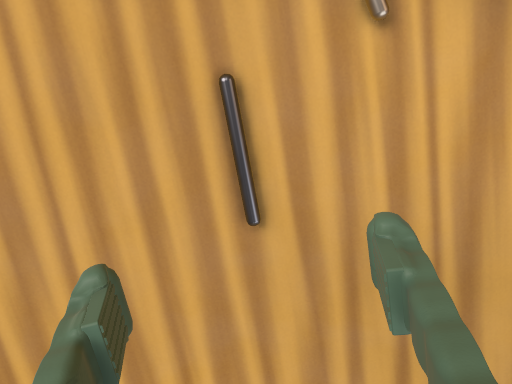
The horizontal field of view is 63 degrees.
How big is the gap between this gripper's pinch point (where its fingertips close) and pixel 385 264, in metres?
0.060

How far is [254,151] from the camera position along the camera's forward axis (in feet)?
0.991

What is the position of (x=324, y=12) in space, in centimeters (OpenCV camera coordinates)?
(4.5, -11.8, 27.8)

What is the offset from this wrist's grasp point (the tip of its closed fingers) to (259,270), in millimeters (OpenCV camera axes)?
(7, 27, 155)

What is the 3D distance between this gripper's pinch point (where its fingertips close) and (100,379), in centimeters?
6.5

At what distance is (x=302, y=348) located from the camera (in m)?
0.349

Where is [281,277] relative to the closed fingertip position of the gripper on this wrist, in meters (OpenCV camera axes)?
(0.024, 0.033, 0.157)

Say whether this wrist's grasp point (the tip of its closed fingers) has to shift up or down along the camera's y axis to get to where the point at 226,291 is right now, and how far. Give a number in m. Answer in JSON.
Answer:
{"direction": "down", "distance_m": 0.044}

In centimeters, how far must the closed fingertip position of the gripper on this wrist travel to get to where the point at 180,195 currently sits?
14.9

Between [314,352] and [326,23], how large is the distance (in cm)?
25.6

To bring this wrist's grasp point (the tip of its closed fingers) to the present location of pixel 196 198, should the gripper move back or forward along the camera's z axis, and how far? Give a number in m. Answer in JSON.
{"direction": "forward", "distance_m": 0.137}

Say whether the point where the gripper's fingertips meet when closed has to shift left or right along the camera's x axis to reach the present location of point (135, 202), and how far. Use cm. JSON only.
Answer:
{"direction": "left", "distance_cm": 8.5}

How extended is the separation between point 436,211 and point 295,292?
0.125 metres

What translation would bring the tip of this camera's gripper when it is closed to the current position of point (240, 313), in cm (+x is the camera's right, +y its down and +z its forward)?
(-0.9, 6.3, 16.5)

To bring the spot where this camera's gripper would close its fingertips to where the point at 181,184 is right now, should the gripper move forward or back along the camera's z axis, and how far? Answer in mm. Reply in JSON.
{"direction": "forward", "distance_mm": 134}

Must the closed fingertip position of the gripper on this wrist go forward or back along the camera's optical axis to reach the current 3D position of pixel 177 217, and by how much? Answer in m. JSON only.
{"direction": "forward", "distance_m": 0.141}

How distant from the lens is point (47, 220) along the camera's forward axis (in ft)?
1.022

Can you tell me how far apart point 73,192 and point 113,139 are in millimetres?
50

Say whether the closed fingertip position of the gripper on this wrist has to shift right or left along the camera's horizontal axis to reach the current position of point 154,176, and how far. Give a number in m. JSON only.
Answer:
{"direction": "left", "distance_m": 0.070}

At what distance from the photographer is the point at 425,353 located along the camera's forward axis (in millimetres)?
113
